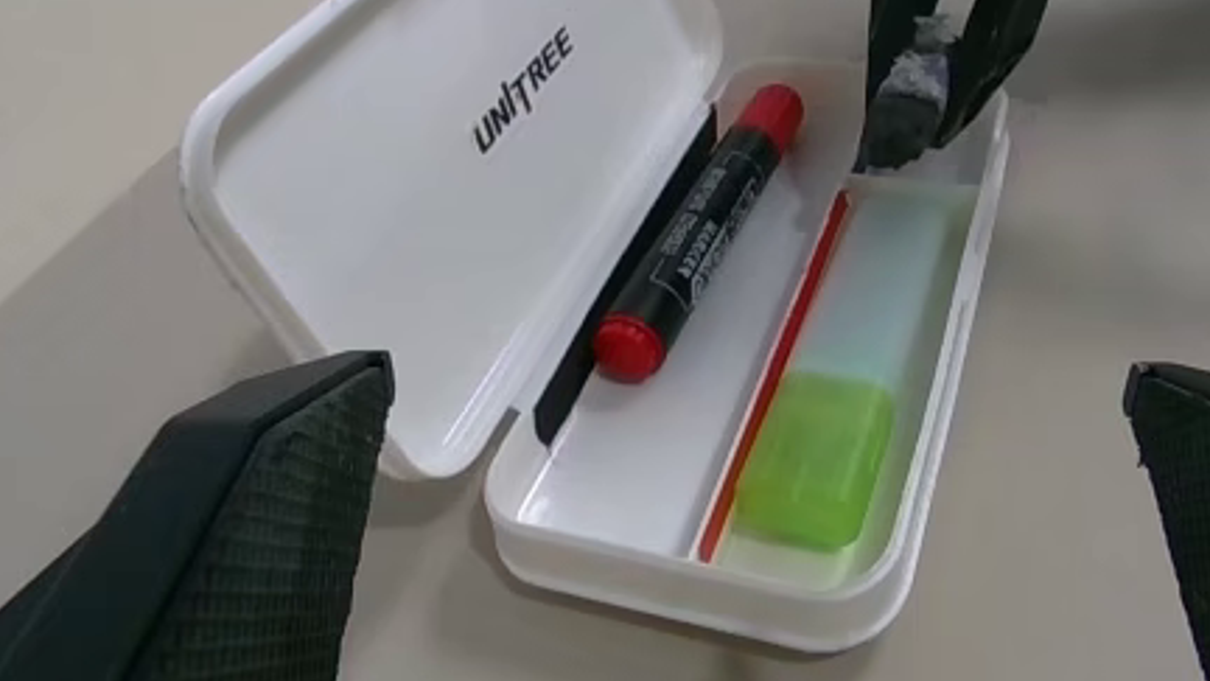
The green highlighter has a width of 1.1 inches.
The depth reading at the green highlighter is 9.0 inches.
